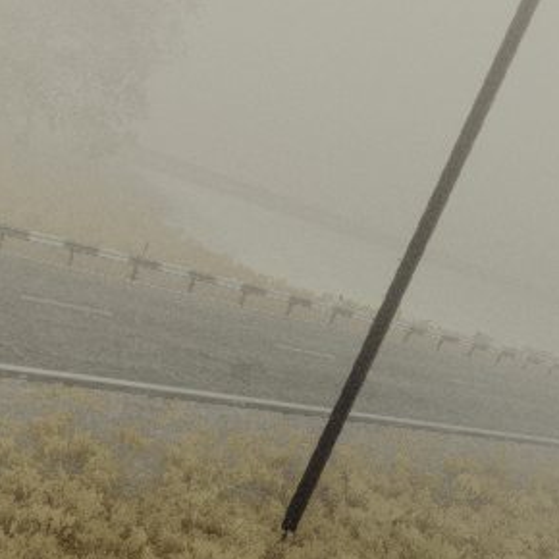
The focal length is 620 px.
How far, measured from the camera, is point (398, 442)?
16.2 metres

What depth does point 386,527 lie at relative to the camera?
38.3 feet

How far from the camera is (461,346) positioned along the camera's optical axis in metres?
30.2

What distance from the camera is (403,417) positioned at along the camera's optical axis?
17.8 metres

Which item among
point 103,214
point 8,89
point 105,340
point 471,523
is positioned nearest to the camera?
point 471,523

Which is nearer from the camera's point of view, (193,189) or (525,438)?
(525,438)

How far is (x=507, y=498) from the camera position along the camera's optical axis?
47.7ft

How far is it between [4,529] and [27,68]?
27.1 meters

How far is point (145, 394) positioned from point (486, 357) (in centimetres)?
2140

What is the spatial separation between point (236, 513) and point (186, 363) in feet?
19.5

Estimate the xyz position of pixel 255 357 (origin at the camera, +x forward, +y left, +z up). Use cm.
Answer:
(1774, 64, -237)

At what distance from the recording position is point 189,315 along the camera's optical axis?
756 inches

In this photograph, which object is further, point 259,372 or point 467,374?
point 467,374

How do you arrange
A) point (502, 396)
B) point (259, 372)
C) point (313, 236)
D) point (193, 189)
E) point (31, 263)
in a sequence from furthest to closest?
point (313, 236) > point (193, 189) > point (502, 396) > point (31, 263) > point (259, 372)

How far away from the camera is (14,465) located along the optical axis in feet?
30.8

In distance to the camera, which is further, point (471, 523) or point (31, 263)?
point (31, 263)

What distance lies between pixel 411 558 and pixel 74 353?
28.0 ft

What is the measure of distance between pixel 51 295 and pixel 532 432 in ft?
53.4

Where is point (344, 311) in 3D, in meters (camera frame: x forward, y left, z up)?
(24.46, -2.65, -1.42)

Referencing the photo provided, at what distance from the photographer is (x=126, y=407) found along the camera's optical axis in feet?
42.6
